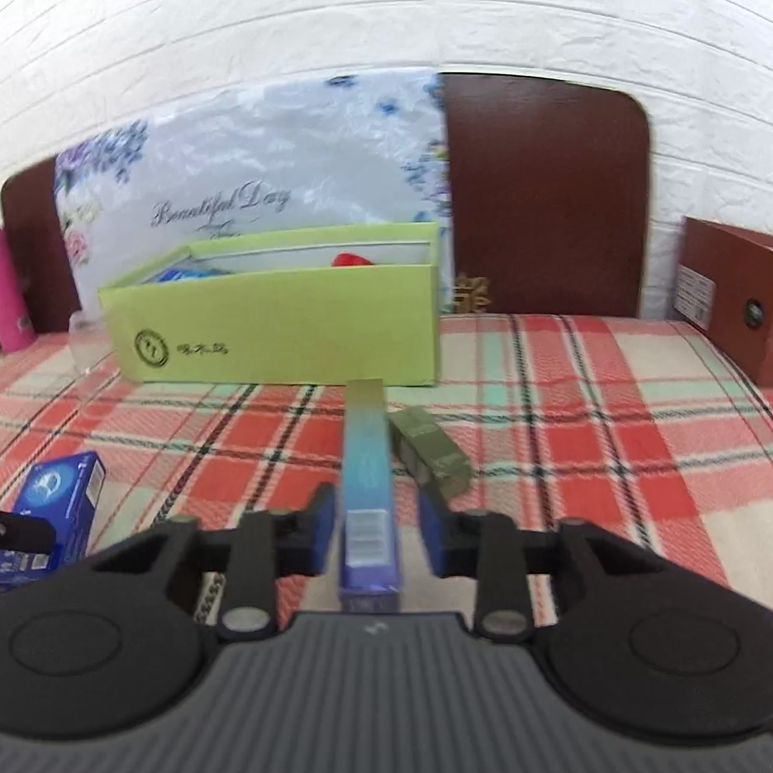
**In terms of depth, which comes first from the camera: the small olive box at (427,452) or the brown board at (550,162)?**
The small olive box is closer.

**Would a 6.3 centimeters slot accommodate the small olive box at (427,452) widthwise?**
Yes

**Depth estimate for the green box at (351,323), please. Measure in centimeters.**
The green box at (351,323) sits about 29.2 centimeters away.

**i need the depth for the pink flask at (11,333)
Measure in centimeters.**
Estimated at 48.2 centimeters.

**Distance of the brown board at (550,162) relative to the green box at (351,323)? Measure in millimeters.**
256 millimeters or so.

